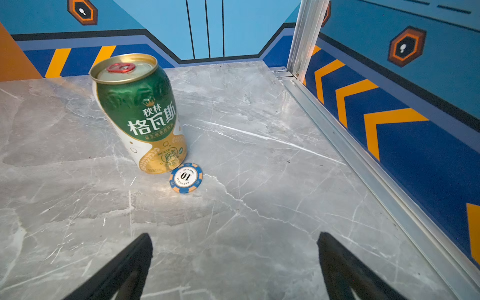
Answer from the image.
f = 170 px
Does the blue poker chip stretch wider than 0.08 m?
No
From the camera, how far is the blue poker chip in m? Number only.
0.210
